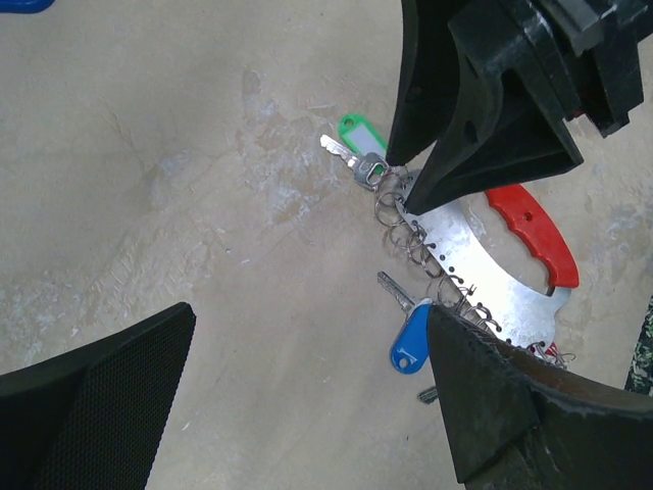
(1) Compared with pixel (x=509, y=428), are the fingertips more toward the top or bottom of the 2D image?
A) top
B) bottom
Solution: A) top
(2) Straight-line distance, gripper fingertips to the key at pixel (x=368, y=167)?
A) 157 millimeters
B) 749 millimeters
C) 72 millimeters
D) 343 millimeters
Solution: A) 157 millimeters
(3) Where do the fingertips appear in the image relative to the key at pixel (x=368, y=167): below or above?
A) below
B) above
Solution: A) below
